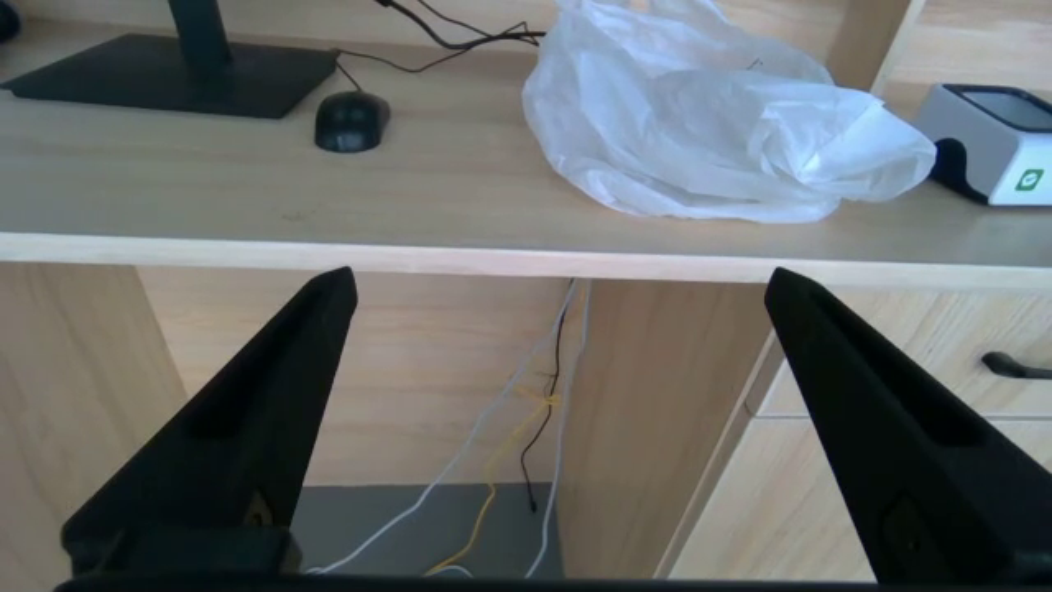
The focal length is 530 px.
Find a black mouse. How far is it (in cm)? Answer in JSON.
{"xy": [350, 122], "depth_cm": 41.6}
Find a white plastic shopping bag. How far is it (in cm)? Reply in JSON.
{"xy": [717, 117], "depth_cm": 29.2}
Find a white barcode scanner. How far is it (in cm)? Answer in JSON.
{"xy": [988, 143], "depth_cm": 42.9}
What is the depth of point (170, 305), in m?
0.871
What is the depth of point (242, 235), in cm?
29.7
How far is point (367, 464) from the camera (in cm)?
115.1
